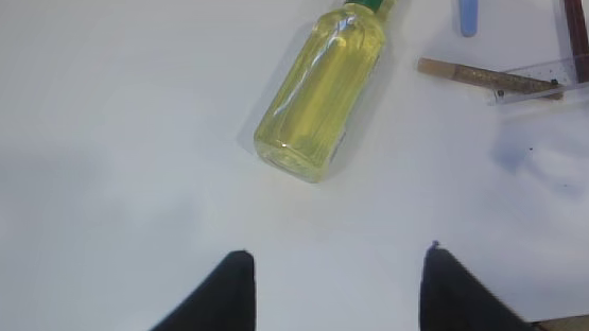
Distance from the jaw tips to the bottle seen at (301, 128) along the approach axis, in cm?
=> 26.6 centimetres from the fingertips.
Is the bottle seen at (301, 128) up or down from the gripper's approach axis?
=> Go down.
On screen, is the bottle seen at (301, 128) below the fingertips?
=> No.
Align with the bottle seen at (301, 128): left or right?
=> I'm going with left.
